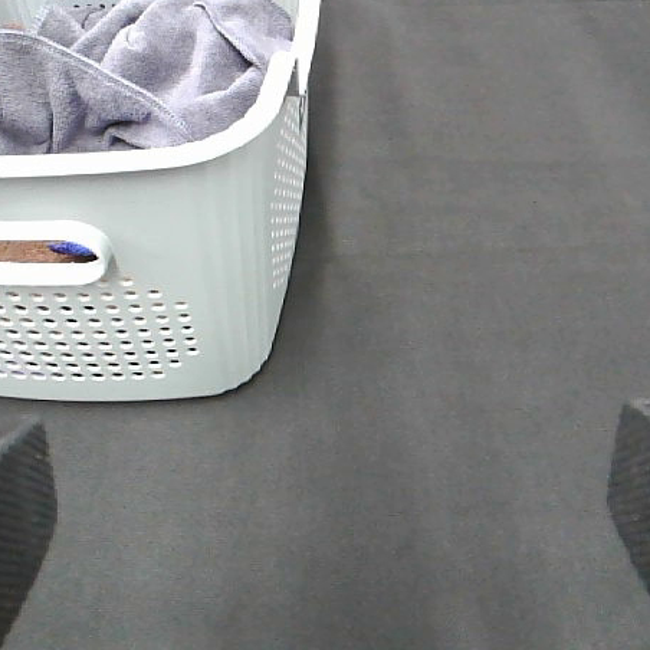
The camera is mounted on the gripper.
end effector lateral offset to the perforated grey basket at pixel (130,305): 3.4 inches left
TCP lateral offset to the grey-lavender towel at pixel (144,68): 4.6 inches left
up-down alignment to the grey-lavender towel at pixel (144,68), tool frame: 1.3 inches up
